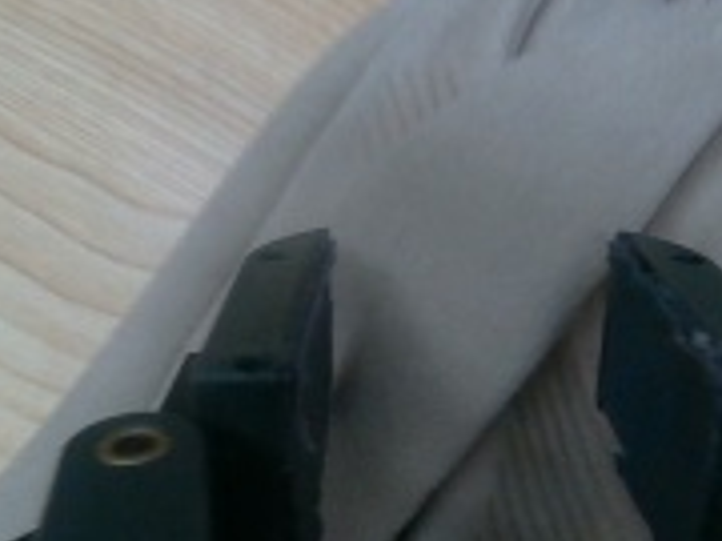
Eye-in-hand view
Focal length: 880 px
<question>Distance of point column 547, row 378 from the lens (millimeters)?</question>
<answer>103</answer>
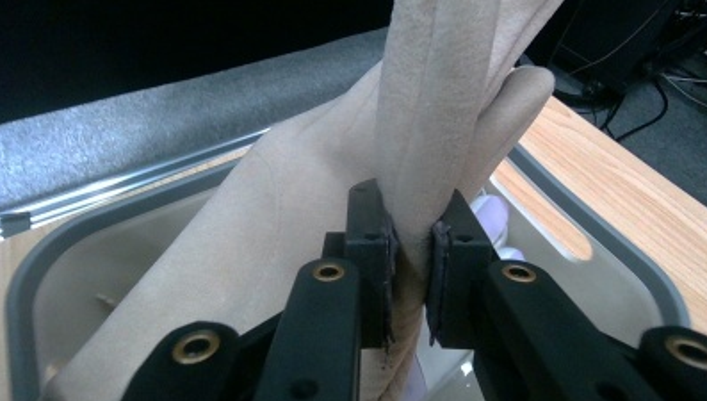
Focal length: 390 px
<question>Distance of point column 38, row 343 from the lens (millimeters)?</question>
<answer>174</answer>
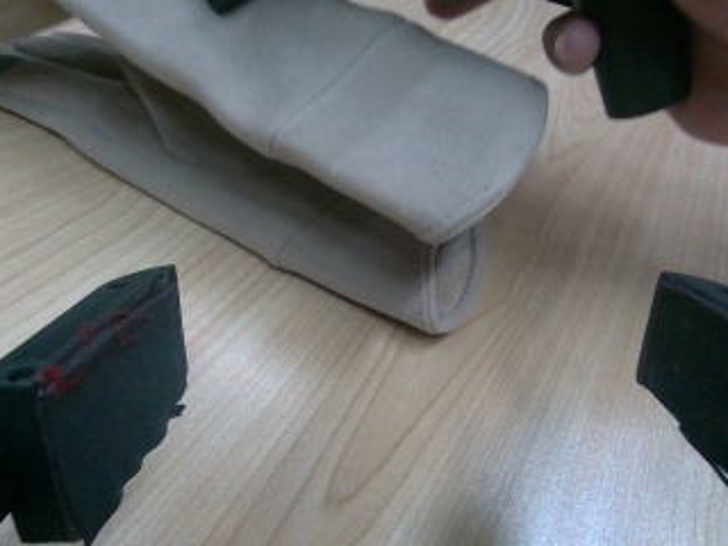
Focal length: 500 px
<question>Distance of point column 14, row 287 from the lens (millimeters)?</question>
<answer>150</answer>
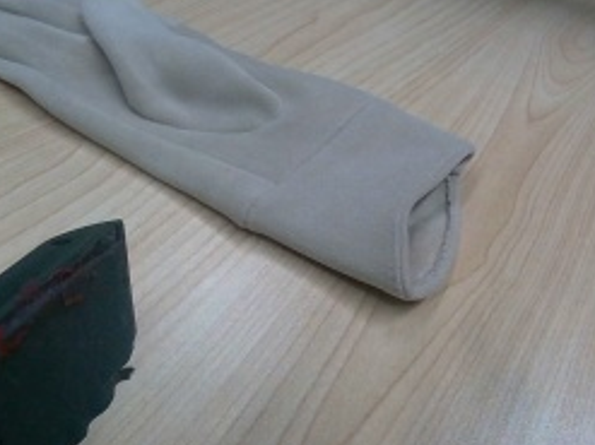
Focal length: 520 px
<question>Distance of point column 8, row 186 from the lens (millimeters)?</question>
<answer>177</answer>
